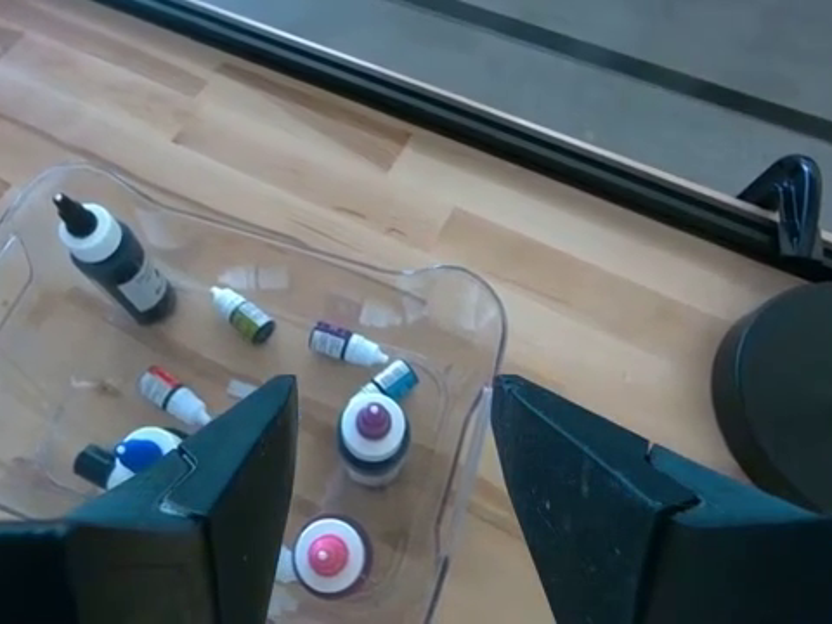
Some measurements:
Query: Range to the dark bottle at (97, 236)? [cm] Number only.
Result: 28.9
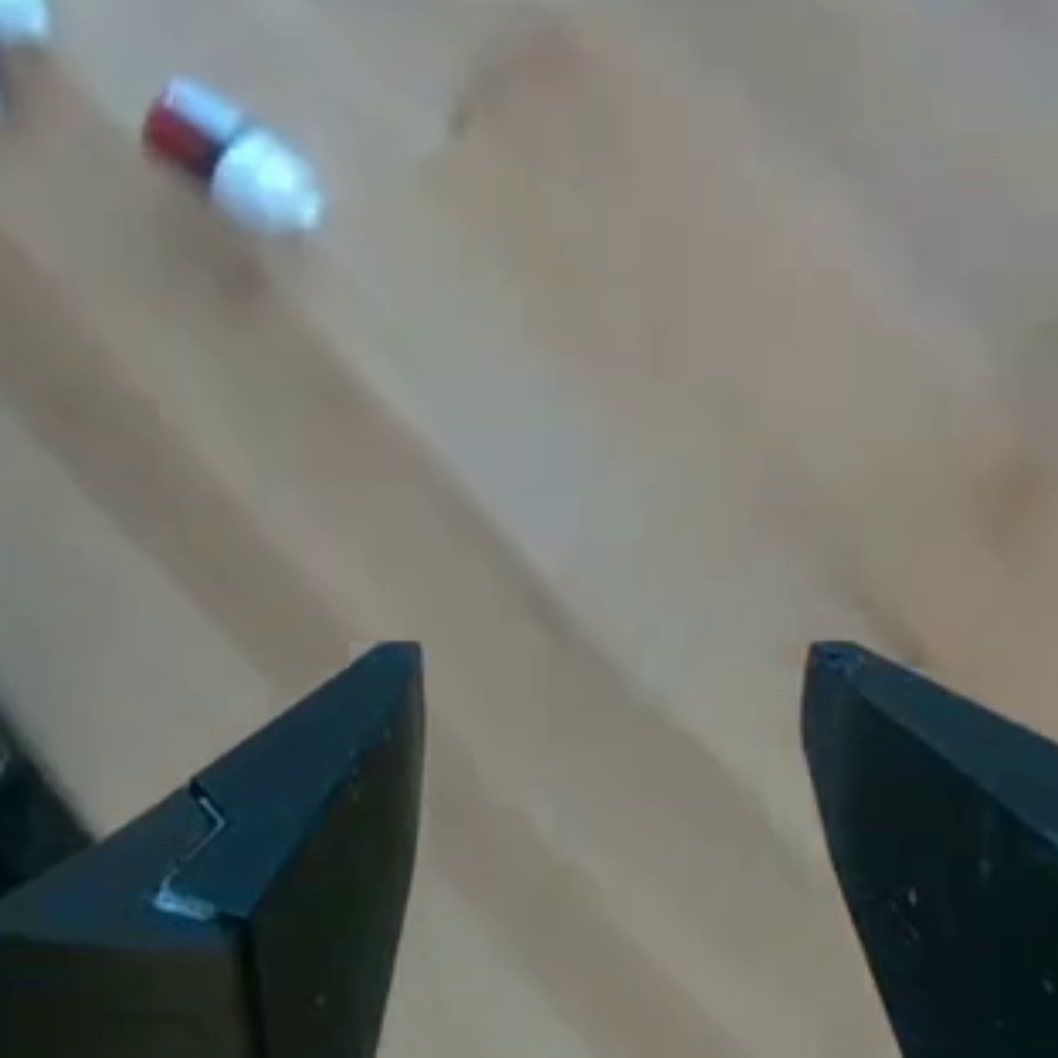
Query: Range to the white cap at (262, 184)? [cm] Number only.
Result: 24.8
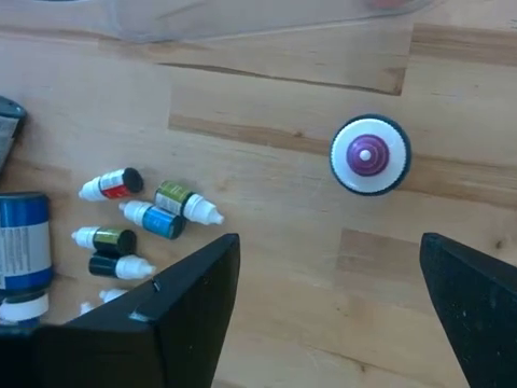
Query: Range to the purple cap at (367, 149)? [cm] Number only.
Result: 12.4
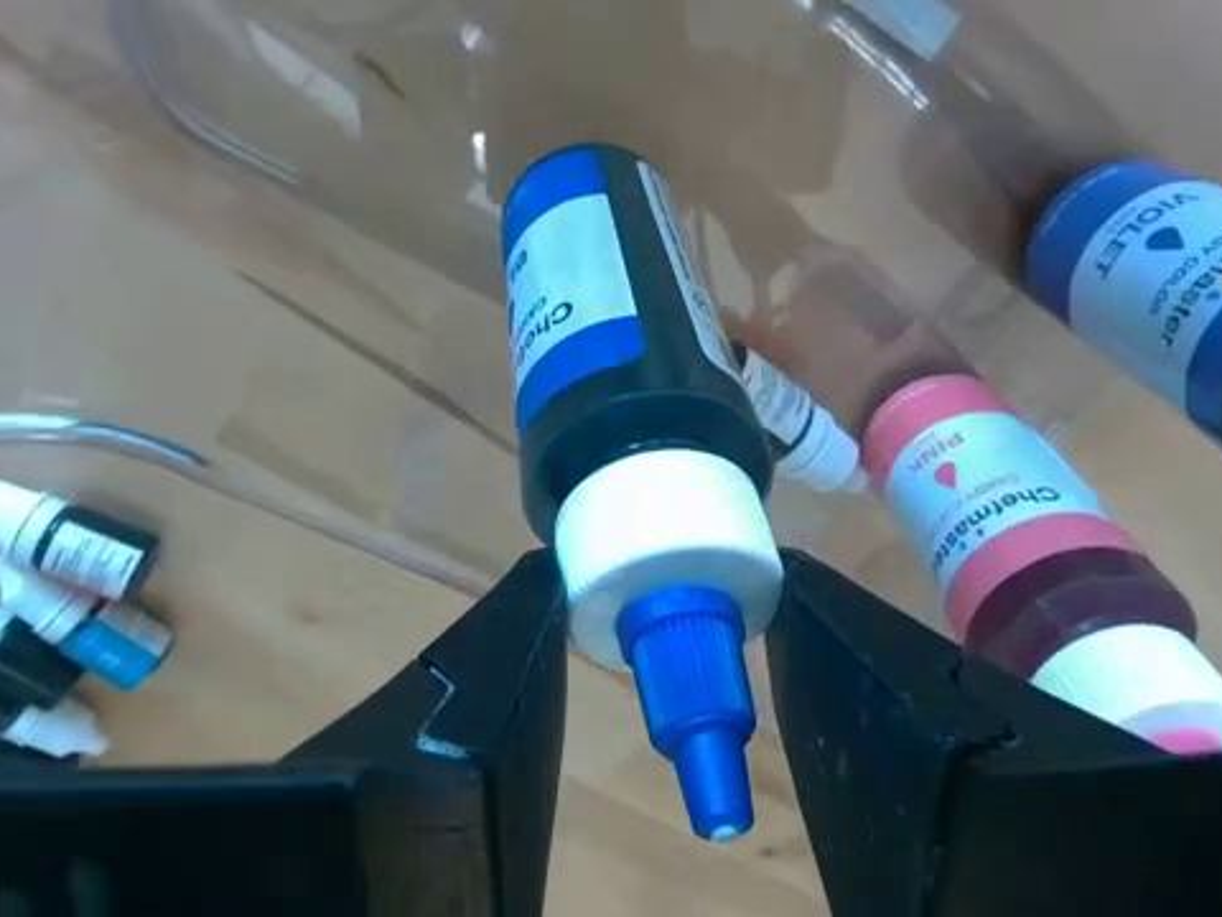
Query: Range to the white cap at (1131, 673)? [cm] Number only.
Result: 12.3
